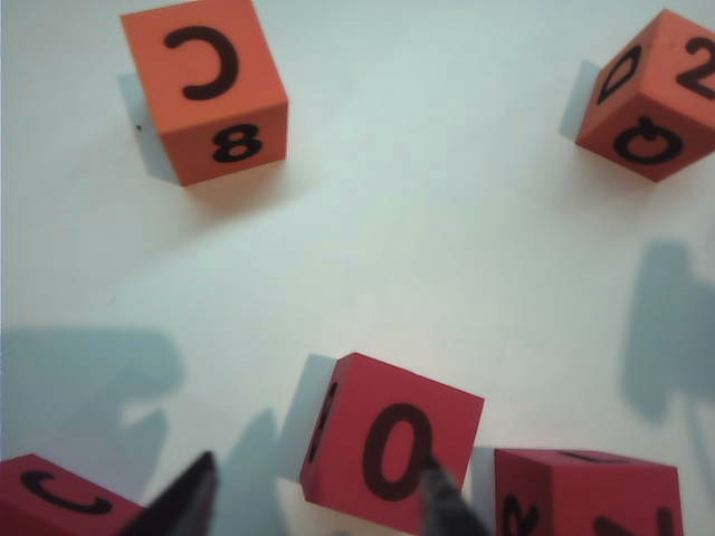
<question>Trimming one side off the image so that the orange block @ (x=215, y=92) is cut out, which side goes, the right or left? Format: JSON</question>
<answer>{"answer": "left"}</answer>
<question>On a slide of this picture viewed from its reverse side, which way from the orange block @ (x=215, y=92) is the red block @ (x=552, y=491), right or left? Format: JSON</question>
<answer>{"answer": "left"}</answer>
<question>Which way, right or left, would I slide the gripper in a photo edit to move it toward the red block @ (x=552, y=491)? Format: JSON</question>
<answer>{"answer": "right"}</answer>
